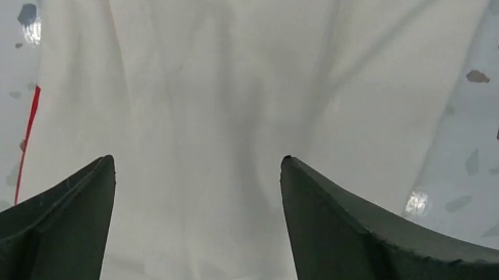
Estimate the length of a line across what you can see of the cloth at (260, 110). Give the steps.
True size ≈ 24.1 cm
Endpoints: (38, 108), (440, 112)
Size in the image = √((440 − 38)² + (112 − 108)²) = 402 px
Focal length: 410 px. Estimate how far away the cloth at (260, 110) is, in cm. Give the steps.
Depth = focal length × true size ÷ size in the image = 410 × 24.1 ÷ 402 = 24.6 cm
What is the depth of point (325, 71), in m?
0.225
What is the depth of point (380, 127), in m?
0.225
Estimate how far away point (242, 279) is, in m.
0.260
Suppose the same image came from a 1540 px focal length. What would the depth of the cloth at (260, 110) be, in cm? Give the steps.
Depth = focal length × true size ÷ size in the image = 1540 × 24.1 ÷ 402 = 92.3 cm
